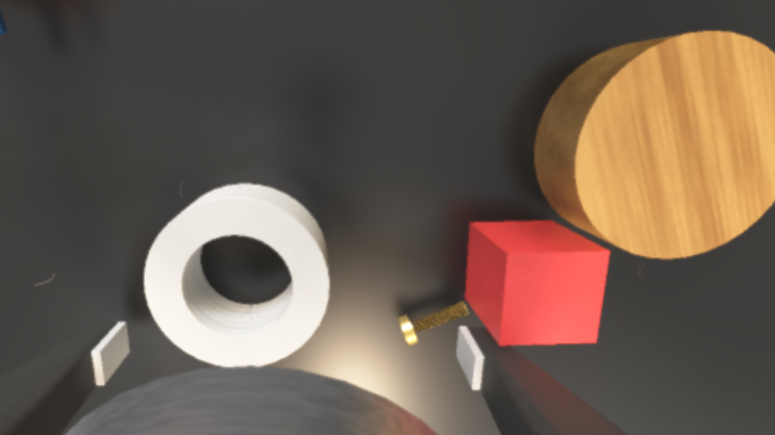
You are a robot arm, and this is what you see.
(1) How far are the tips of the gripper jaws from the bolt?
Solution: 46 millimetres.
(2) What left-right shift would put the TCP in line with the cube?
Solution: Right by 67 millimetres.
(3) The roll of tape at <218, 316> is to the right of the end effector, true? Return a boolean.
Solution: False
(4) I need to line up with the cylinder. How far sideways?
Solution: Right by 103 millimetres.
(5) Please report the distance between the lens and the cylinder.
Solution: 107 millimetres.
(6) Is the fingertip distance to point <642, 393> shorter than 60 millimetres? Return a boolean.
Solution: False
